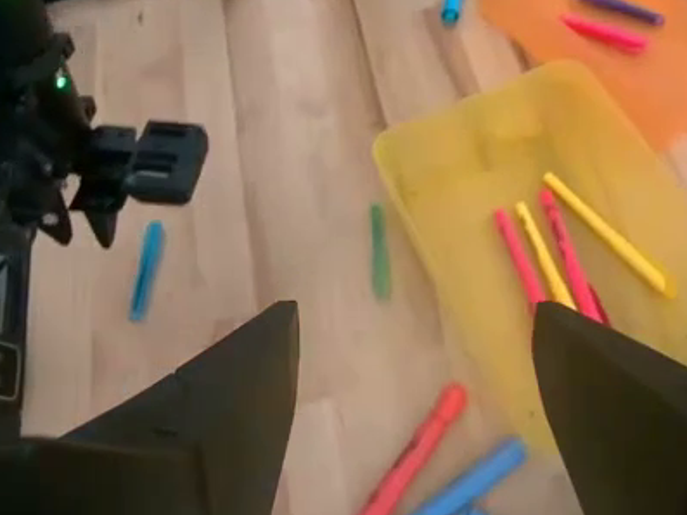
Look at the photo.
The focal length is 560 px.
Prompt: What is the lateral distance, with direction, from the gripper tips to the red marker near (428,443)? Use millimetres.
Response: right 31 mm

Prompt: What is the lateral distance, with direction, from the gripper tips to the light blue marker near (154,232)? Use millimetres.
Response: left 198 mm

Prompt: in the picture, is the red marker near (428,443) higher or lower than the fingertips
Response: lower

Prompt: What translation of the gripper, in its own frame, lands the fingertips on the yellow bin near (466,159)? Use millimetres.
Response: right 76 mm / down 61 mm / forward 392 mm

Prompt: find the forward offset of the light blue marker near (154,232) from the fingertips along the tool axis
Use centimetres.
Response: ~36.2 cm

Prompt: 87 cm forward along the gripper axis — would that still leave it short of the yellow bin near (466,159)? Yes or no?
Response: no

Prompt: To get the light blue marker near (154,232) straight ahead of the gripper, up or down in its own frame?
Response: down

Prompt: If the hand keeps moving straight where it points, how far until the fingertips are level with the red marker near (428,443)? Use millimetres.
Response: ~216 mm

